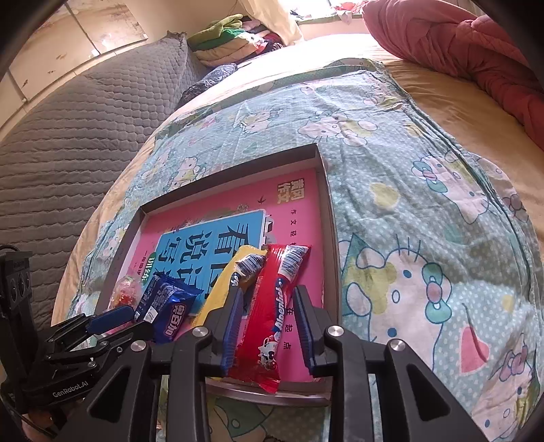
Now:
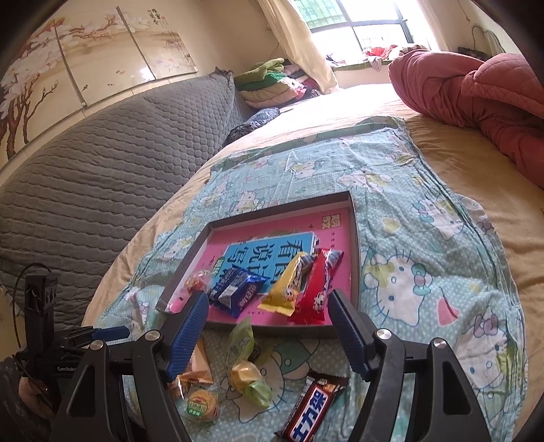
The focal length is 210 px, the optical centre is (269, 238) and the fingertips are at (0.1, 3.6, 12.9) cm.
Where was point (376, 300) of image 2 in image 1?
[367, 337]
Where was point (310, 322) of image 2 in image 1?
[257, 381]
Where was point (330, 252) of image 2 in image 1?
[289, 247]
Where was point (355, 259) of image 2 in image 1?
[329, 256]
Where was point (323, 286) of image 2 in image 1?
[273, 323]
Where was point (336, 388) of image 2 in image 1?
out of view
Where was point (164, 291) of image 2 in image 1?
[97, 305]
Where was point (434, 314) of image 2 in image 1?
[455, 356]
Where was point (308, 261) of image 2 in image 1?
[251, 269]
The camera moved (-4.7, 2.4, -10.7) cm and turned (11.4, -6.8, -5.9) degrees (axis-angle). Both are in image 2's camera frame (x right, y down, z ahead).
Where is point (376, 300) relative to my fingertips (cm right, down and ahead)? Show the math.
In image 1: (367, 337)
Lens distortion: large, but it mostly cancels out here
Corrected for the turn = (367, 337) rotated by (-11.4, 6.8, 5.9) degrees = (400, 418)
Shift in y = 418 − 300 = 118 px
Pixels from centre = 418 − 238 = 180 px
Depth = (focal length × move down − pixels from centre × move ahead) / shift = (210 × 2.4 − 180 × (-10.7)) / 118 = (504 − (-1926)) / 118 = 2430 / 118 = 20.6 cm
Right of the camera ≈ 12.0 cm
Down from the camera ≈ 6.9 cm
From the fingertips = (right, down, depth) − fingertips = (12.0, 6.9, 20.6) − (0.1, 3.6, 12.9) = (11.9, 3.3, 7.7) cm
Between the fingers? no
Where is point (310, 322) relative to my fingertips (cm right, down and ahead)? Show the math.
In image 1: (257, 381)
Lens distortion: too large to triangulate
Depth ≈ 19.8 cm
Right of the camera ≈ 4.2 cm
Down from the camera ≈ 8.6 cm
From the fingertips = (right, down, depth) − fingertips = (4.2, 8.6, 19.8) − (0.1, 3.6, 12.9) = (4.1, 5.0, 6.9) cm
Between the fingers? no
